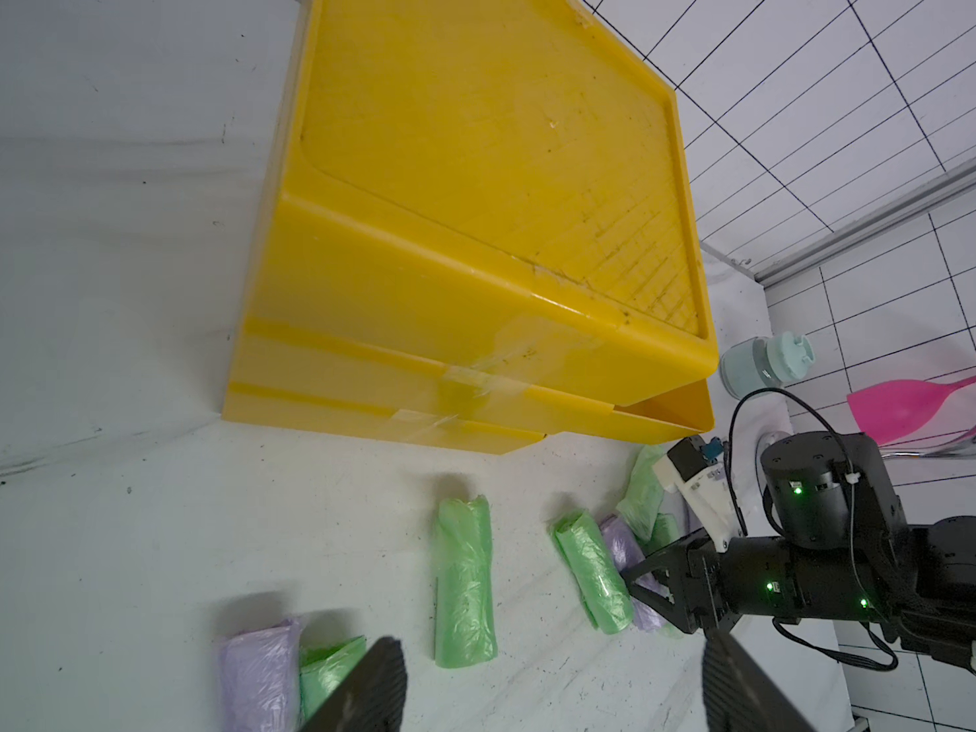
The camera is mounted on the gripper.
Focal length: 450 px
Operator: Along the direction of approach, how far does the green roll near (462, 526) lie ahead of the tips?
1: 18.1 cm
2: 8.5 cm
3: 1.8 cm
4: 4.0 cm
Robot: 1
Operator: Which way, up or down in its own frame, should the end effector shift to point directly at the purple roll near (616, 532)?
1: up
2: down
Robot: 2
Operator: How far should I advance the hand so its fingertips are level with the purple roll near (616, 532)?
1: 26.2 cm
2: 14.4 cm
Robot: 1
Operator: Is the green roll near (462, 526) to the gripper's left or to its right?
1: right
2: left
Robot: 2
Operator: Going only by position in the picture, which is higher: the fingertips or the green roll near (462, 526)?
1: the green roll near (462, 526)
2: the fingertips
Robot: 1
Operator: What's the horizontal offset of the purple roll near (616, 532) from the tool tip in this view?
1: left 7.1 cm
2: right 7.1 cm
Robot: 2
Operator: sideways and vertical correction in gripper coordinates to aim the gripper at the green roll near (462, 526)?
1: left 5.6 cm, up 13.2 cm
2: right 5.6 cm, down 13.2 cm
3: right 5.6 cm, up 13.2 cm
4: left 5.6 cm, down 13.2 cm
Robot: 4
